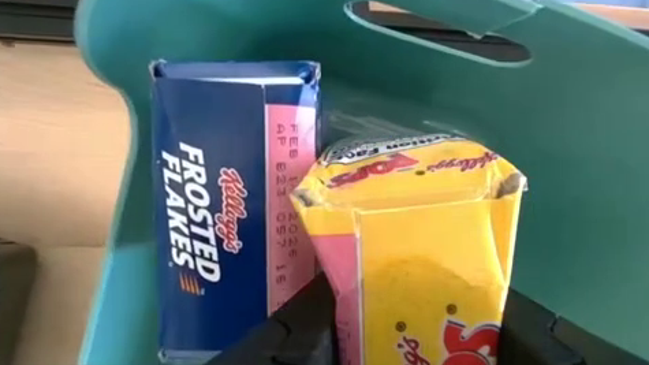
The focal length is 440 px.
Quick one: the yellow cereal packet at [413, 275] nearer the lens than the point at [176, 22]? (Y/N) Answer: Y
Find the depth of the point at [161, 190]. Answer: about 0.109 m
how far away is the point at [257, 362] from the camera in this shot Answer: about 0.059 m
The point at [395, 233] is how far from the camera? Answer: about 0.075 m
